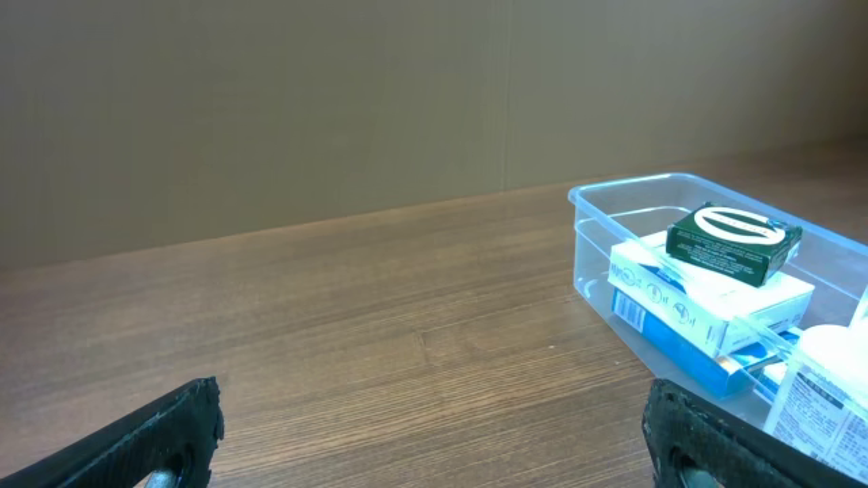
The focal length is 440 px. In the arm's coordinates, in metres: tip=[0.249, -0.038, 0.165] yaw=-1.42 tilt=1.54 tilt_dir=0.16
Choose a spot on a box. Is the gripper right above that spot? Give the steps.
Box: at (703, 302)
Where the gripper would land: below the picture
Offset right in the picture ≈ 0.162 m
Offset up in the picture ≈ 0.168 m
Picture right, in the arm's axes = (cos(yaw), sin(yaw)) = (cos(-1.42), sin(-1.42)) = (0.150, -0.989)
Picture up, in the arm's axes = (-sin(yaw), cos(yaw)) = (0.989, 0.150)
Move = offset right * picture right + offset up * picture up = 0.162 * (0.150, -0.989) + 0.168 * (0.989, 0.150) = (0.190, -0.135) m
New position = tip + move = (0.249, -0.038) + (0.190, -0.135) = (0.439, -0.173) m
Length of the move = sqrt(0.190^2 + (-0.135)^2) = 0.233 m
Lined up (within 0.02 m)? 0.233 >= 0.02, so no
